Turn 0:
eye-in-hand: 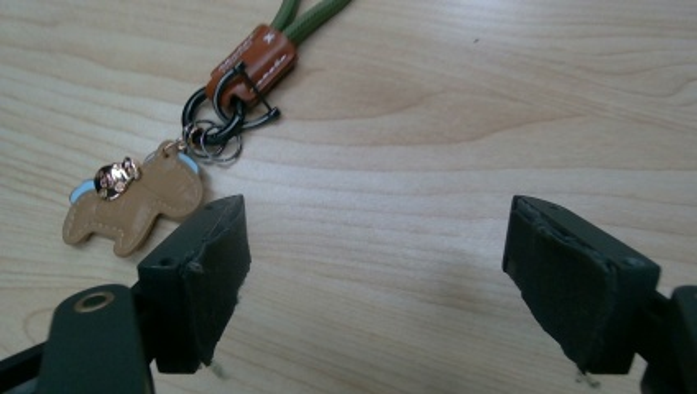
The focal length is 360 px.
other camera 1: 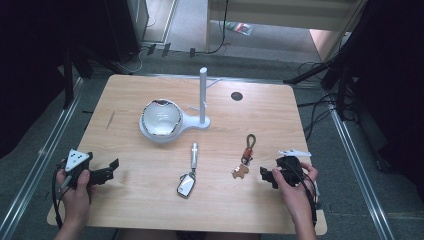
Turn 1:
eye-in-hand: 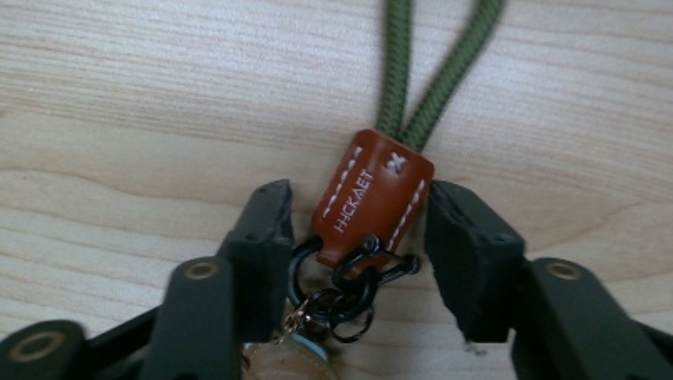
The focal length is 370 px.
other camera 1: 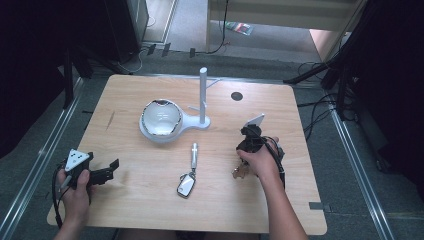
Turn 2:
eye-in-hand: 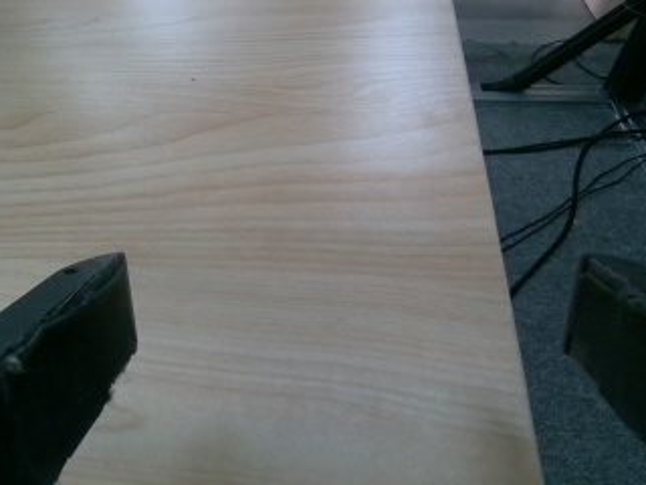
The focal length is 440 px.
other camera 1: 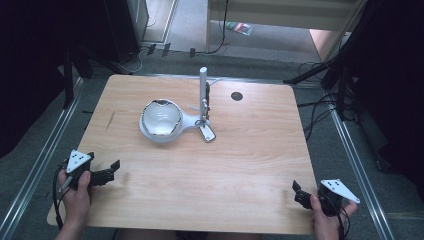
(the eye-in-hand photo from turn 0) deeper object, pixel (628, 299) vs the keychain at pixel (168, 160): The keychain at pixel (168, 160)
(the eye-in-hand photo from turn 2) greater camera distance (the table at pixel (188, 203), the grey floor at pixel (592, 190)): The grey floor
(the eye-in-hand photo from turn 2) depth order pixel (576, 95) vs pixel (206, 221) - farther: Pixel (576, 95)
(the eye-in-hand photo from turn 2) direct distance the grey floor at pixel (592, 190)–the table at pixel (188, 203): 116 cm
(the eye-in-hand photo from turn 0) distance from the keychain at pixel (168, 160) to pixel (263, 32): 7 cm
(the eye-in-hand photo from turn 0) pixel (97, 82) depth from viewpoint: 16 cm
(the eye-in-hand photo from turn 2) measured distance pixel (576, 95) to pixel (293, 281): 143 cm
